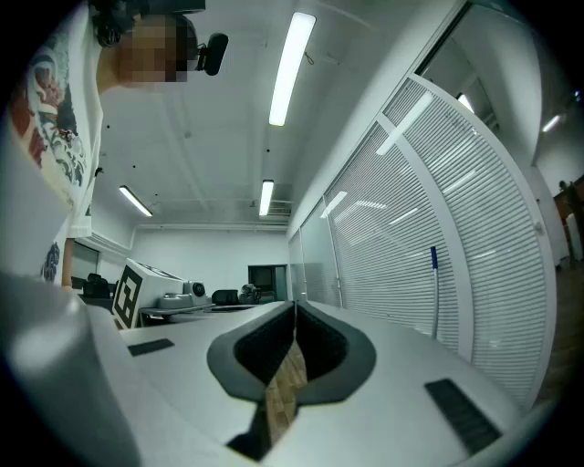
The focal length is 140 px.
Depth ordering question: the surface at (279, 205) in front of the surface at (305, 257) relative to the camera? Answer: no
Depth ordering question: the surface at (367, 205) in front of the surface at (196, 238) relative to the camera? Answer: yes
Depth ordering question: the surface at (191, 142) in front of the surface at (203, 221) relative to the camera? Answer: yes
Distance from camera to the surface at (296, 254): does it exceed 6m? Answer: no
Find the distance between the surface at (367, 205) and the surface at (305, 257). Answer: 1.92m
